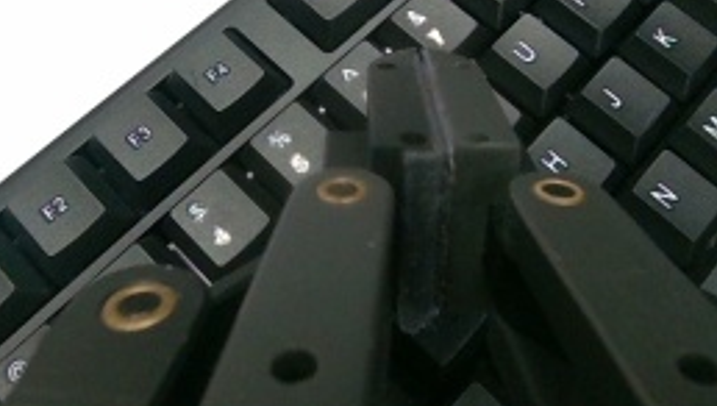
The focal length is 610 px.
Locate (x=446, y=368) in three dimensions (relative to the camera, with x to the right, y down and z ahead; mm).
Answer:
(14, 27, 100)

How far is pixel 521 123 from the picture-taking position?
11.4cm

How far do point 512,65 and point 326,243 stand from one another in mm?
67

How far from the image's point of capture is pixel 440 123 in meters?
0.082

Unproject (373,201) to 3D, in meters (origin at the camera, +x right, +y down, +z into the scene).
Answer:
(0.002, 0.000, 0.074)

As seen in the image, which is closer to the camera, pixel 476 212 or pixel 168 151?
pixel 476 212

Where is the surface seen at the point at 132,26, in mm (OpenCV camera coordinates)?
(-54, -43, 144)

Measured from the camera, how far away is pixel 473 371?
103 millimetres

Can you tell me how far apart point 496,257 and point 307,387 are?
0.039m

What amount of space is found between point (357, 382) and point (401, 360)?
2.04 inches

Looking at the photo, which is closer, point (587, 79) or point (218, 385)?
point (218, 385)

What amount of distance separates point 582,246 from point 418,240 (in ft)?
0.079

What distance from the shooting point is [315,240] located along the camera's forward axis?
2.67 inches

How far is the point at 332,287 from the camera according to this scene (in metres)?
0.061

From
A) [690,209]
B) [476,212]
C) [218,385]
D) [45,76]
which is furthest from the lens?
[45,76]

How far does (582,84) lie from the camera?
0.390ft

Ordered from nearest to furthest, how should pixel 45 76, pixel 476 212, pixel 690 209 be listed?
1. pixel 476 212
2. pixel 690 209
3. pixel 45 76

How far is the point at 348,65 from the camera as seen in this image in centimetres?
11.5

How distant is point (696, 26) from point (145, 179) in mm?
113

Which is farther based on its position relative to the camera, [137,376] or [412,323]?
[412,323]

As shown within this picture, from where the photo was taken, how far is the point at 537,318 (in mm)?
73

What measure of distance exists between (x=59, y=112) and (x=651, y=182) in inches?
4.94

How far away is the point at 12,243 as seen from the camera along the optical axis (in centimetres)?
10.9
